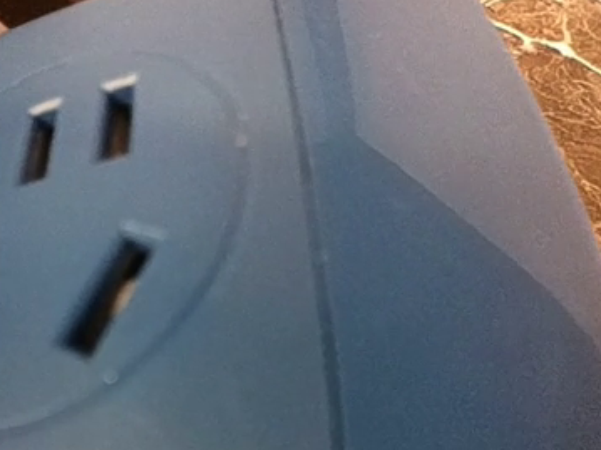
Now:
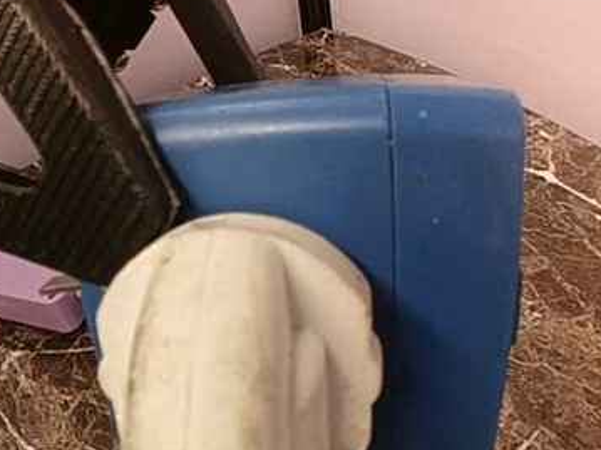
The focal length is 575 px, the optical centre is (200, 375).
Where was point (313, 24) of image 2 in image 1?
out of view
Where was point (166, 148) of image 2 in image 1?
moved
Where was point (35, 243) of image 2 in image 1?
moved
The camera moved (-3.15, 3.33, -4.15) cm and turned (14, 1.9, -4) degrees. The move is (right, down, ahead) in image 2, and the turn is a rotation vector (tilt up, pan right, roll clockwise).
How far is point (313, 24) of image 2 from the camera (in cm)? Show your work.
In image 1: out of view, so can't triangulate
Estimated depth ≈ 62.3 cm
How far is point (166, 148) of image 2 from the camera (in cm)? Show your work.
In image 1: it moved, so can't triangulate
Estimated depth ≈ 6.4 cm
